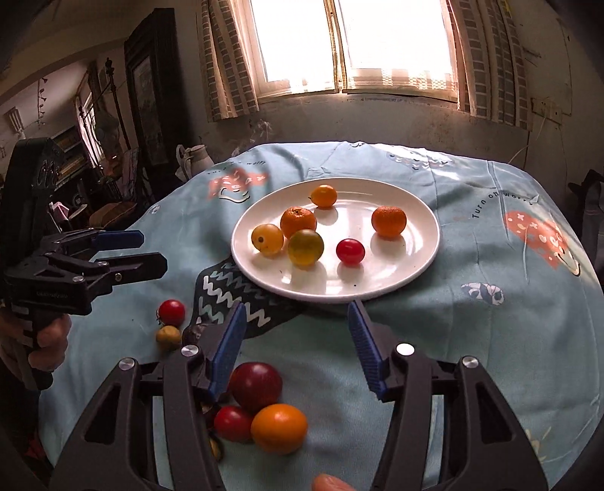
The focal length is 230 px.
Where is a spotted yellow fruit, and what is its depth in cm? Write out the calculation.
Pixel: (267, 238)
Opposite edges: (255, 227), (281, 250)
Size in the image = sqrt((281 - 255)**2 + (250 - 227)**2) = 35 px
True size ~ 4.2 cm
Depth = focal length * true size / size in the image = 230 * 4.2 / 35 = 27.6 cm
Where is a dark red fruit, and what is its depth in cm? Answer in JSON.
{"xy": [256, 385], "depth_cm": 13.8}
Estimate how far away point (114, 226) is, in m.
1.411
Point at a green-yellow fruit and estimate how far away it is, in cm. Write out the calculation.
Pixel: (306, 247)
Opposite edges: (287, 248), (324, 248)
Size in the image = 324 - 287 = 37 px
True size ~ 3.8 cm
Depth = focal length * true size / size in the image = 230 * 3.8 / 37 = 23.6 cm
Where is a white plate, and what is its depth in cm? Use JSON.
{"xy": [396, 280], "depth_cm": 19.9}
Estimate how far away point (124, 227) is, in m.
1.494
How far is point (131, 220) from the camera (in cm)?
153.2
